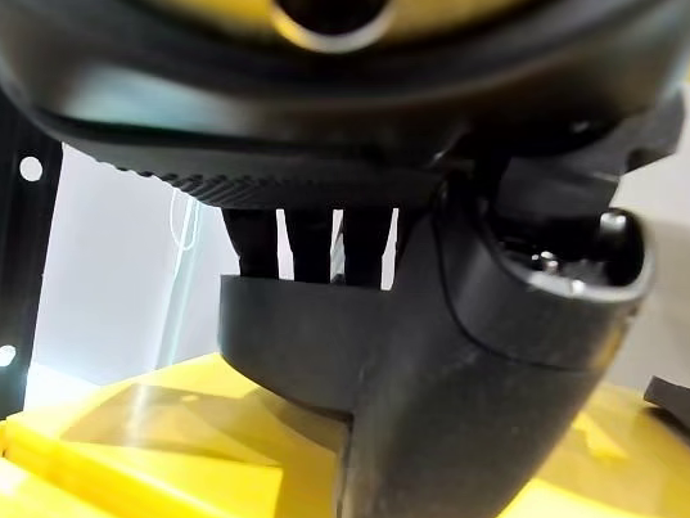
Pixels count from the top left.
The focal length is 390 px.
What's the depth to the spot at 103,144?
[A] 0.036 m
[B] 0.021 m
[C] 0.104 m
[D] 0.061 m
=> D
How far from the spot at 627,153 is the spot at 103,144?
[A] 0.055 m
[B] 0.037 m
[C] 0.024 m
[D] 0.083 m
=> D
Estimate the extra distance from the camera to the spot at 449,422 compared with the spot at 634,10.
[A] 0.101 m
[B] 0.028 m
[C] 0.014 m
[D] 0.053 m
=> B
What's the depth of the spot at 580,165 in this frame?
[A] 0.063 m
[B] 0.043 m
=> A
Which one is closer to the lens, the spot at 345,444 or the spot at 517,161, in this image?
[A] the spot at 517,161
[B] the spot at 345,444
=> A
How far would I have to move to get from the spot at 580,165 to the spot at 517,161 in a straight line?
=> 0.010 m
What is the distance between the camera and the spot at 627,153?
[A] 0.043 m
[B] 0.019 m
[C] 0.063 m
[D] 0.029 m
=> C
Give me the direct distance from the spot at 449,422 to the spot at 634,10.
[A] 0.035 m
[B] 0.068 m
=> B
